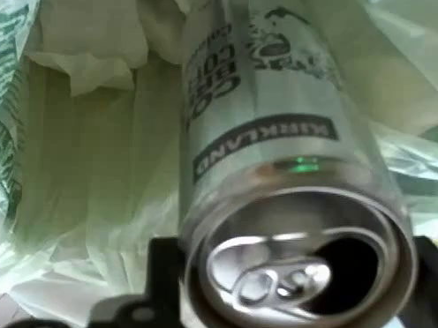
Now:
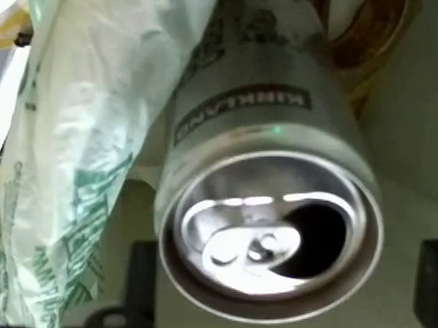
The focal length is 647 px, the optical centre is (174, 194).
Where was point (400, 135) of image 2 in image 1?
hidden
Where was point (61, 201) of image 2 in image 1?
out of view
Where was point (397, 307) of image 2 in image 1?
hidden
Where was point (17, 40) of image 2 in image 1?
out of view
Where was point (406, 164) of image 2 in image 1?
hidden
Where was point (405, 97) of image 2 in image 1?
hidden
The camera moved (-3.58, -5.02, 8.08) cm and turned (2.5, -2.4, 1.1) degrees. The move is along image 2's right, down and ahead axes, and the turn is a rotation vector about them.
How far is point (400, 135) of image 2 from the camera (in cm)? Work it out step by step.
Same point in image 1: hidden, so can't triangulate
Depth ≈ 30.1 cm
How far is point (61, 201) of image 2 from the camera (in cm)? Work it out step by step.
Same point in image 1: out of view, so can't triangulate
Depth ≈ 17.4 cm
